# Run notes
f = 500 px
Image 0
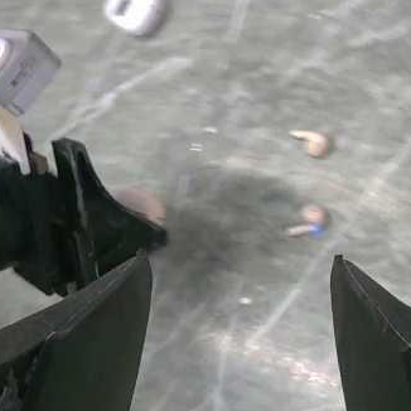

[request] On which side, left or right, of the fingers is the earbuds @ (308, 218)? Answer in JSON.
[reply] {"answer": "right"}
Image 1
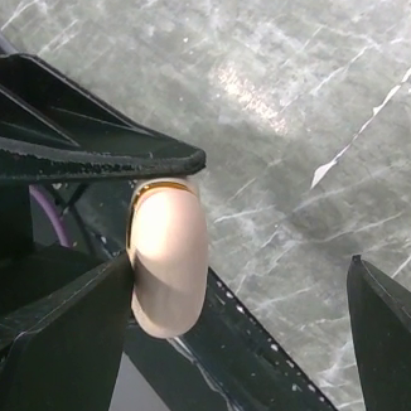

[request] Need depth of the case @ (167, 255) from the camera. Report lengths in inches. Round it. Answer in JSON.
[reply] {"answer_in": 6}
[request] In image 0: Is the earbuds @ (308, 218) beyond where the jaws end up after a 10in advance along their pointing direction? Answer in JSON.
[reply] {"answer": false}
